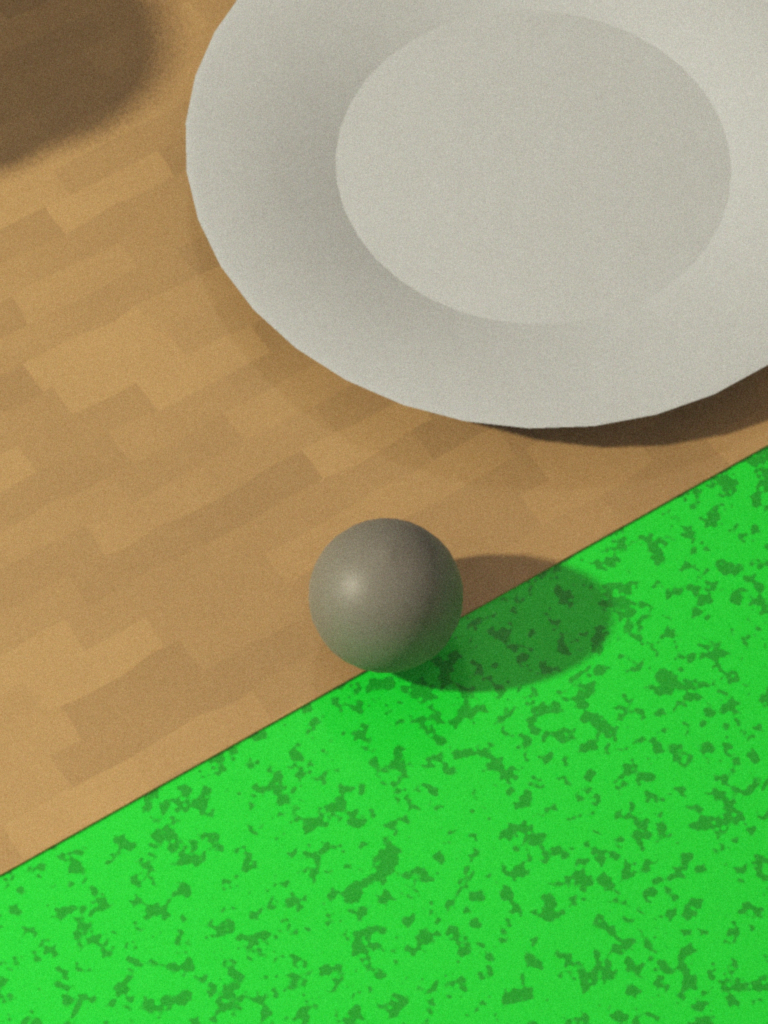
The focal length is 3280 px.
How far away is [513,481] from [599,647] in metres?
0.059

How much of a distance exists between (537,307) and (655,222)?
1.91 inches

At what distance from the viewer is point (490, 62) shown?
1.028 metres

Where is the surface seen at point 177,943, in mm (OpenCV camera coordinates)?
(-55, 115, 874)

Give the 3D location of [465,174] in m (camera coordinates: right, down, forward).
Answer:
(0.025, -0.103, 1.004)

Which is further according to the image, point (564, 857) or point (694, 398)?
point (694, 398)

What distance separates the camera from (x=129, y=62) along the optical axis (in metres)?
1.032

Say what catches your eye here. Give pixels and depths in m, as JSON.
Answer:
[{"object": "ball", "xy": [385, 595], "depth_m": 0.883}]

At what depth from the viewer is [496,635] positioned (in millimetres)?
924

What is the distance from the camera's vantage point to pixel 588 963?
0.871 m

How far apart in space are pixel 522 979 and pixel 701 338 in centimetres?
20.6

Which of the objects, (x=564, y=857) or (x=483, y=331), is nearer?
(x=564, y=857)

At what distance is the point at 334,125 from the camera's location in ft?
3.324

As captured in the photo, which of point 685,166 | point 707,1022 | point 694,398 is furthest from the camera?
point 685,166

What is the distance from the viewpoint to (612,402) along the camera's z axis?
3.104 ft

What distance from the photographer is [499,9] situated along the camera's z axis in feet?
3.408

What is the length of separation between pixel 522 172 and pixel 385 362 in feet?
0.293

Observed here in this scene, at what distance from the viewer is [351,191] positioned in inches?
39.39
